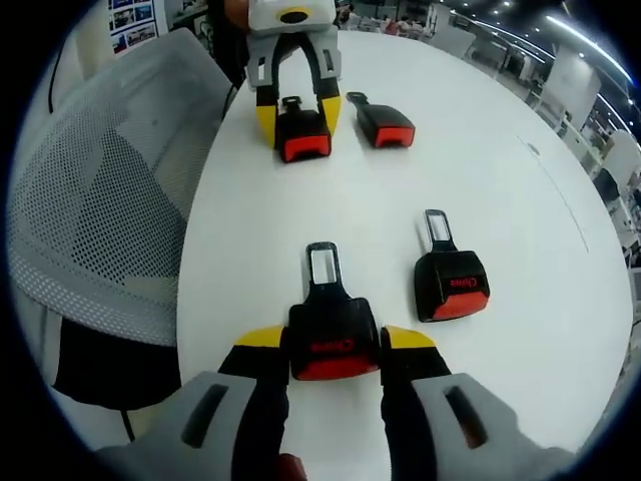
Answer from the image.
1. How far into the scene is the point at column 297, row 411, counting from the camera? Answer in cm. Digits only.
10.4
2. Say whether the point at column 209, row 137 sits closer to the lens than the point at column 226, row 262 does. Yes or no?
no
3. Is the separation between the point at column 211, row 157 and the camera under 40cm? Yes or no?
yes
4. which is deeper the point at column 332, row 416 or the point at column 465, row 126
point at column 465, row 126
5. Please determine how far apart the point at column 211, row 157 and the point at column 209, row 137 are. Answer in cm. Digits only.
7.1
